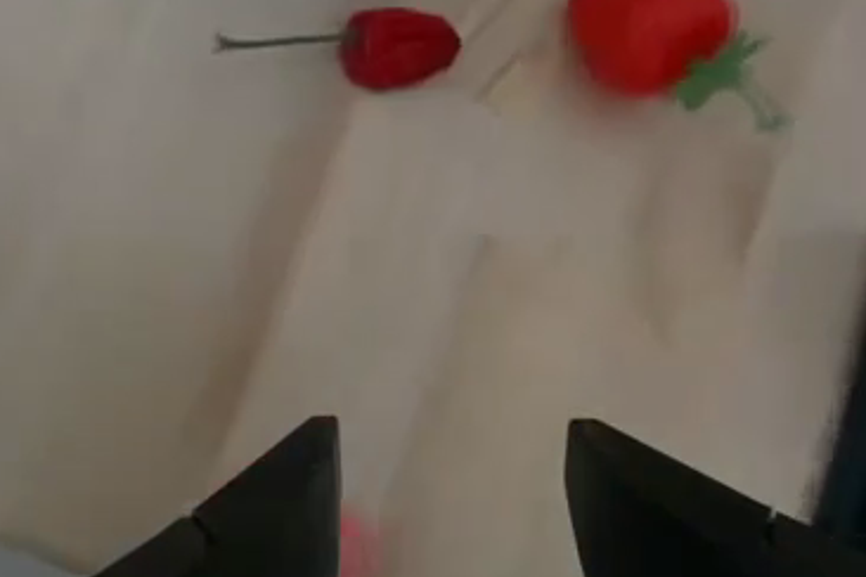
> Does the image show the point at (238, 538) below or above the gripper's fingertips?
In the image, the point at (238, 538) is below the gripper's fingertips.
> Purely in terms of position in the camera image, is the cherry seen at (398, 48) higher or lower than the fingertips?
In the camera image, the cherry seen at (398, 48) appears higher than the fingertips.
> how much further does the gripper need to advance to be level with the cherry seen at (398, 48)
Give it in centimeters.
That'd be 11.4 centimetres.
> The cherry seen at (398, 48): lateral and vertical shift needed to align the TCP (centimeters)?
0.7 centimetres left and 5.5 centimetres up, roughly.
